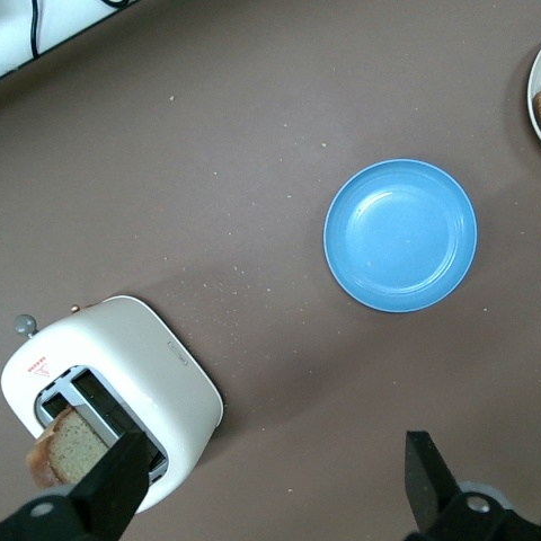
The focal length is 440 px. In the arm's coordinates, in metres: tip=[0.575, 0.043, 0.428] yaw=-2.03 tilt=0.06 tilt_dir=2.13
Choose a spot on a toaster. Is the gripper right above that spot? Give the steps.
Toaster: pixel (111, 361)
Spot straight below the gripper: (308, 277)
Offset right in the picture ≈ -0.202 m
Offset up in the picture ≈ -0.061 m
Picture right, in the arm's axes = (cos(yaw), sin(yaw)) = (cos(-2.03), sin(-2.03)) = (-0.443, -0.896)
Picture up, in the arm's axes = (-sin(yaw), cos(yaw)) = (0.896, -0.443)
Move = offset right × picture right + offset up × picture up = -0.202 × (-0.443, -0.896) + (-0.061) × (0.896, -0.443) = (0.035, 0.208) m
Target = tip + move = (0.575, 0.043) + (0.035, 0.208) = (0.610, 0.251) m
Length of the move = √(0.035² + 0.208²) = 0.211 m
Lined up (within 0.02 m)? 0.211 ≥ 0.02, so no
